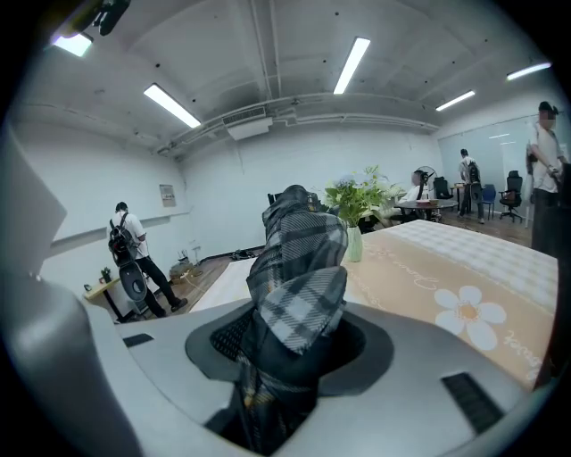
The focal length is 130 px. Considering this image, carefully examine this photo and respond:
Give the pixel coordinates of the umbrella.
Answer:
[298, 259]

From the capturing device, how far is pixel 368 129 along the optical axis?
216.1 centimetres

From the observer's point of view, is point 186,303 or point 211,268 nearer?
point 186,303

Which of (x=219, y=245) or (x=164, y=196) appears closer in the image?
(x=164, y=196)

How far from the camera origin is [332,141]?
226.6 centimetres

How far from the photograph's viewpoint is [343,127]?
7.191 ft

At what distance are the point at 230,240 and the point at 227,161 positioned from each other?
1.602 m

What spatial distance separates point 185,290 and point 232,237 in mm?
1323

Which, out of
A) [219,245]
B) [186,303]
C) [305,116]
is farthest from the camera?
[219,245]

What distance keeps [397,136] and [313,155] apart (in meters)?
2.006

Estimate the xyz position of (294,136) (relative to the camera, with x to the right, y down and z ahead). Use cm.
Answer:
(12.7, -172.0, 227.1)

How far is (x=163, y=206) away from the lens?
74.45 inches

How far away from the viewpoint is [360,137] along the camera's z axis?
221.0 centimetres

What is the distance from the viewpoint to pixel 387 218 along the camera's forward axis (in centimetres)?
173.3

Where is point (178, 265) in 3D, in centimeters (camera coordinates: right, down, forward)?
(-196.9, 68.7, 200.9)

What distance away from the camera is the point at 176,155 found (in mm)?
2153

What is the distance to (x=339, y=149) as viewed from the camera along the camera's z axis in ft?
7.513

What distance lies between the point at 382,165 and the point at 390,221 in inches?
53.30
